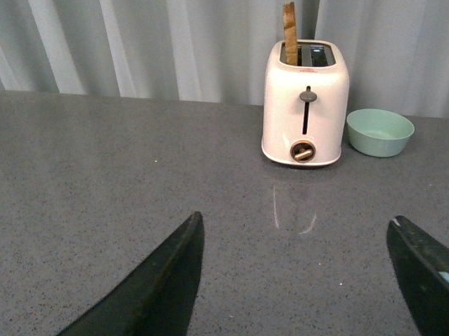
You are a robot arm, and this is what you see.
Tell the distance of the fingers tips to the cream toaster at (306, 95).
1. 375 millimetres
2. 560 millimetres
1. 375 millimetres
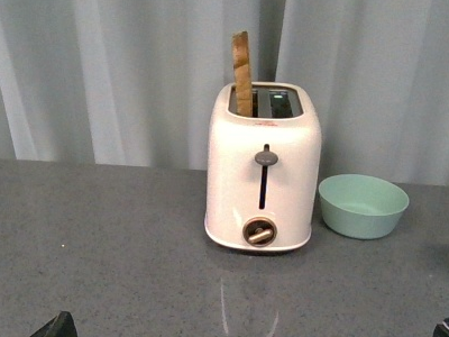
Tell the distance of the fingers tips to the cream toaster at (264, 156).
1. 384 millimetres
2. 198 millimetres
1. 384 millimetres
